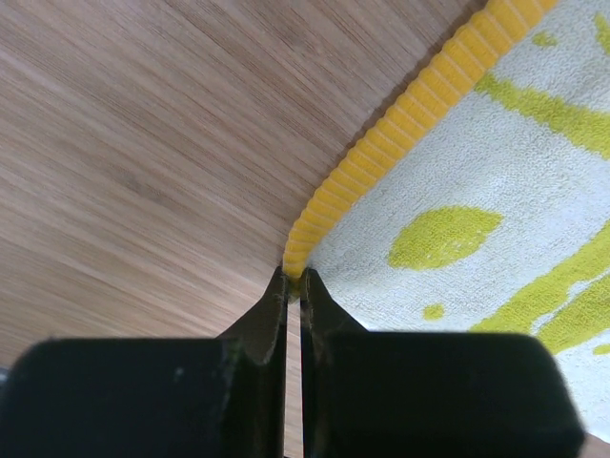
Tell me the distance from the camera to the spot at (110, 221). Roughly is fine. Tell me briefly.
Maybe 13 centimeters.

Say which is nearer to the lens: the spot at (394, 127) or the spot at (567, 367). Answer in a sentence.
The nearer one is the spot at (394, 127).

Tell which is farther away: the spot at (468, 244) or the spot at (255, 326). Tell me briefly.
the spot at (468, 244)

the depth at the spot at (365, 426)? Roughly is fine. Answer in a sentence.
I'd say 3 centimeters.

